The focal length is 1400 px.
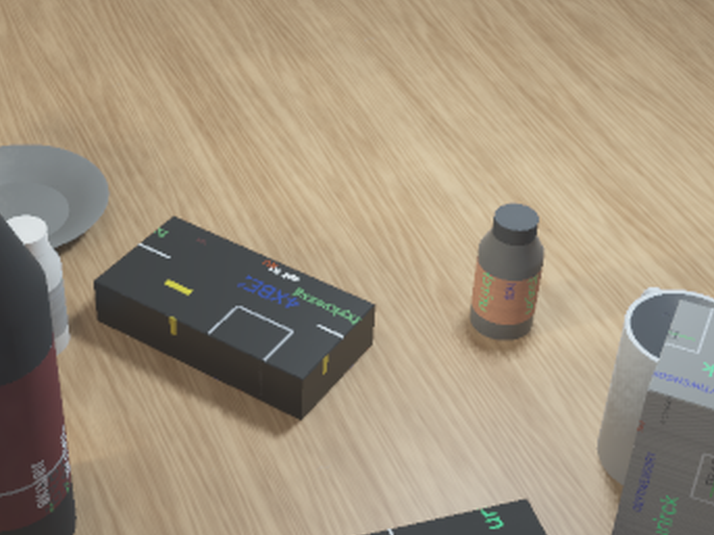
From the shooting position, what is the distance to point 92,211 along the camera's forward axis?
3.434 feet

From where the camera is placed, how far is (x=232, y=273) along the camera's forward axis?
0.963 meters

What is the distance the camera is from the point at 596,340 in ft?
3.229

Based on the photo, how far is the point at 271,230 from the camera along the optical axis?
1.064m

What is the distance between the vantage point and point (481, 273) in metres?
0.956

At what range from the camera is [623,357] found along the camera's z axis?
0.839 m

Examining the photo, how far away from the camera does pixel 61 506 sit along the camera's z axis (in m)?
0.799
